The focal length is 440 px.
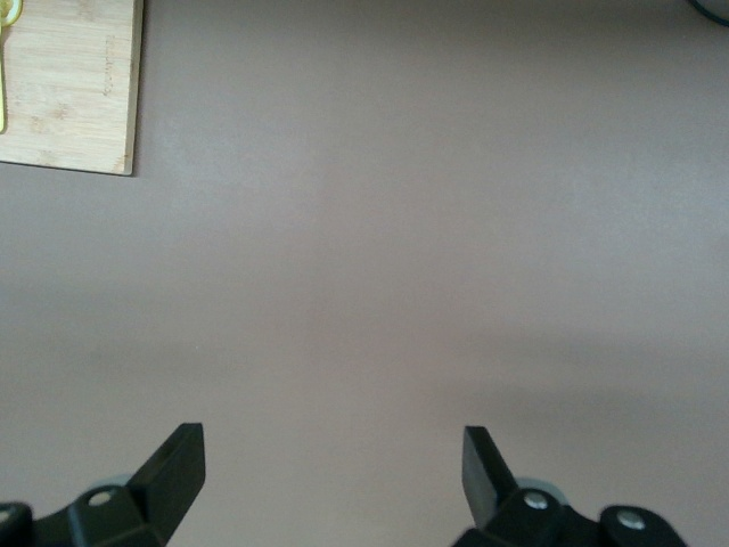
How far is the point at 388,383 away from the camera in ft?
1.75

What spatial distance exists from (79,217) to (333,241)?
0.32m

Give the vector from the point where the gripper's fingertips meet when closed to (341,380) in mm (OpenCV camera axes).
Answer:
(-21, 68, 374)

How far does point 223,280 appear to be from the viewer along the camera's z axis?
53.5 cm

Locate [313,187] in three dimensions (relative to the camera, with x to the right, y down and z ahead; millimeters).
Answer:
(-63, -103, 519)

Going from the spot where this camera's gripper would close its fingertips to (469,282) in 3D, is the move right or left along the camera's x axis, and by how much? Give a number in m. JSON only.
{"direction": "right", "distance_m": 0.131}

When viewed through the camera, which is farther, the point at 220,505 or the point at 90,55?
the point at 220,505

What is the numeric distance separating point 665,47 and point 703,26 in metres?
0.04

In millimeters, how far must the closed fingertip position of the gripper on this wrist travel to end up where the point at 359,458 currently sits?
416

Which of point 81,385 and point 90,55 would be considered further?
point 81,385

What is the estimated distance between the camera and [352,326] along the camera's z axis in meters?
0.53

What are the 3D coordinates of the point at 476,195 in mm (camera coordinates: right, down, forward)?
(127, -92, 510)

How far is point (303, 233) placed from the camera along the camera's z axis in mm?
525

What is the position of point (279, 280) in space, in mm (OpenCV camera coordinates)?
(-106, 7, 531)

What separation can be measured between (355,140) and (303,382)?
29.6 cm

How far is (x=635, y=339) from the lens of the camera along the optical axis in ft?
1.69

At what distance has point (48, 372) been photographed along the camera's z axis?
21.95 inches

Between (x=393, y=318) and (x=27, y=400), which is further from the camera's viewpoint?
(x=27, y=400)

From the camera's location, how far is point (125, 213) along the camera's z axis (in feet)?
1.75

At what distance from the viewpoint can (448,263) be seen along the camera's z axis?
0.52 meters

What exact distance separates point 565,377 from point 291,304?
0.34 meters

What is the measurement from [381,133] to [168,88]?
0.26 metres

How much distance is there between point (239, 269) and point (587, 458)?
1.571ft

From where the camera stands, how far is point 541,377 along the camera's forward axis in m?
0.52

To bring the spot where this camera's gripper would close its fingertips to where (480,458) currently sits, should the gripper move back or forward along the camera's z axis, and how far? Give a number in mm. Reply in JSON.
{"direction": "back", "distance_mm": 39}
